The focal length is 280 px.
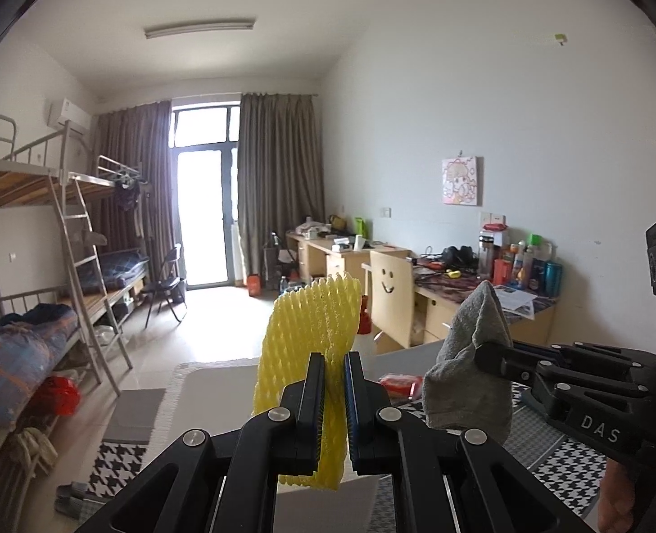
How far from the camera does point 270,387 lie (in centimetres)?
11.4

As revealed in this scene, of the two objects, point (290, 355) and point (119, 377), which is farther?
point (119, 377)

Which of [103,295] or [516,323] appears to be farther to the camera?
[103,295]

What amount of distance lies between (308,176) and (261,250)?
47.64 inches

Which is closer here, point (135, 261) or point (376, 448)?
point (376, 448)

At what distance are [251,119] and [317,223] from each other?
69.65 inches

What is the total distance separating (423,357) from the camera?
1.872 feet

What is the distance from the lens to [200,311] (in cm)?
285.1

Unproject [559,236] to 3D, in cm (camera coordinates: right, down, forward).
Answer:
(105.4, -16.6, 93.5)

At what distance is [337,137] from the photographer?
10.493 ft

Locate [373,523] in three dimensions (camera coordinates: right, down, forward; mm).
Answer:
(50, 284, 205)

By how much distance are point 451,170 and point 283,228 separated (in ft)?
8.510

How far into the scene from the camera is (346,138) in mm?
2961

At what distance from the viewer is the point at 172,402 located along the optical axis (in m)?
0.202

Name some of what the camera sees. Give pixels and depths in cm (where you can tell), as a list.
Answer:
- white bin (223, 380): 26.6 cm
- grey sock (471, 362): 14.6 cm
- yellow foam net sleeve (309, 335)

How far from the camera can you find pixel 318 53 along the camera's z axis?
279.2 cm

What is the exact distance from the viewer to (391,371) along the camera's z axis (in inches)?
20.61

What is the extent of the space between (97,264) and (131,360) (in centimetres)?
83.7
